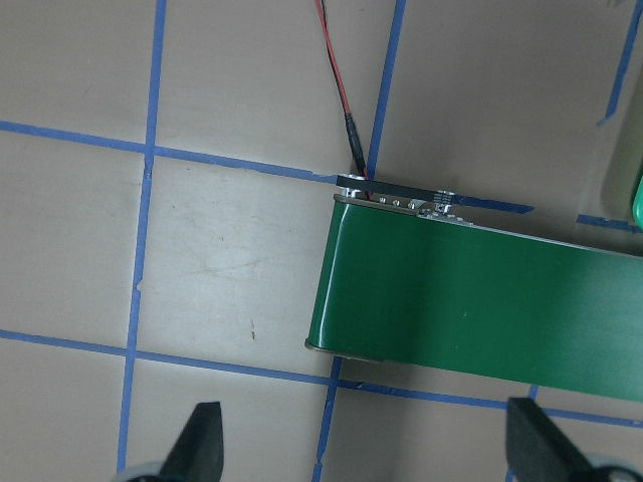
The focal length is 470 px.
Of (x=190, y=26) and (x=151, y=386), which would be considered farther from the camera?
(x=151, y=386)

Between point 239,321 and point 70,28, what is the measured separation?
357mm

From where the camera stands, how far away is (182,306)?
0.536m

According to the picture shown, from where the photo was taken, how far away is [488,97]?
0.494 meters

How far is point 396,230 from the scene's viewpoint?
17.52 inches

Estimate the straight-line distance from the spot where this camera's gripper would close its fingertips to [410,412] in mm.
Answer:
440

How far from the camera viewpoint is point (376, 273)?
45.3 cm

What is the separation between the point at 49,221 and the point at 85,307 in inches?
4.13

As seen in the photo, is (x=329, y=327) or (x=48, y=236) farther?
(x=48, y=236)

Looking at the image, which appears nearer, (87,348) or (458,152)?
(458,152)

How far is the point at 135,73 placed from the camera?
1.593ft

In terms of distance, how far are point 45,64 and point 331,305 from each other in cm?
38.7

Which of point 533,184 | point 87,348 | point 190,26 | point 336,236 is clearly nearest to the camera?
point 336,236

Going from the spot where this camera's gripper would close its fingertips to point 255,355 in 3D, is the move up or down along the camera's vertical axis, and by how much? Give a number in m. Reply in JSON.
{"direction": "down", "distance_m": 0.076}

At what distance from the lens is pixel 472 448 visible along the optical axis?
22.66 inches

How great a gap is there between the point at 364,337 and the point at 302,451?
207 mm

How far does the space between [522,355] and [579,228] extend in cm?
16.5

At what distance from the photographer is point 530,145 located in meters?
0.504

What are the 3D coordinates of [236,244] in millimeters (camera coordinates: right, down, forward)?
(-98, 2, 523)

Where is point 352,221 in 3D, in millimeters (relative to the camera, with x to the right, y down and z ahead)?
(26, -20, 443)

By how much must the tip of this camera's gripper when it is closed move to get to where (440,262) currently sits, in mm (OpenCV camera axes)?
(100, -38, 291)

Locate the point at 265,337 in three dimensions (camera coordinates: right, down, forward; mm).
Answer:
(-68, 111, 544)

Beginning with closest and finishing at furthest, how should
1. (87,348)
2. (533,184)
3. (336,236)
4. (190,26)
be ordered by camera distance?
(336,236)
(190,26)
(533,184)
(87,348)

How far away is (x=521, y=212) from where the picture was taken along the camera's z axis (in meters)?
0.518

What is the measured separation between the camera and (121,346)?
1.788ft

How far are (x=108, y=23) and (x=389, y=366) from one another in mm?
482

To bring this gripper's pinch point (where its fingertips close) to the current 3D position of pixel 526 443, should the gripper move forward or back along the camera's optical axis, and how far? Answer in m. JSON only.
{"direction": "back", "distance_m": 0.031}
